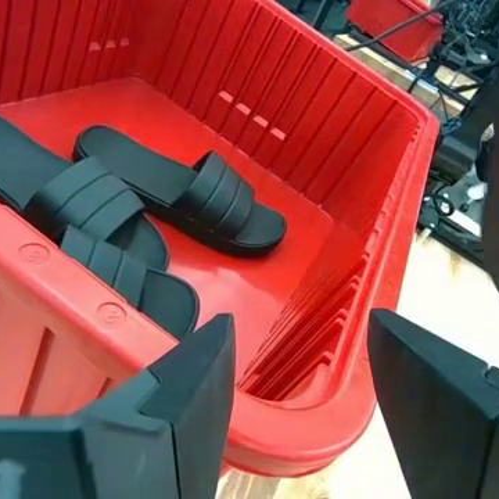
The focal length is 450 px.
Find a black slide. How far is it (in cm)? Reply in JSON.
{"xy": [198, 196], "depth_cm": 48.9}
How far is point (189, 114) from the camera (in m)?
0.71
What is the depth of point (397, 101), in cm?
59.1
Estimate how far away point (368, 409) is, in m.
0.16
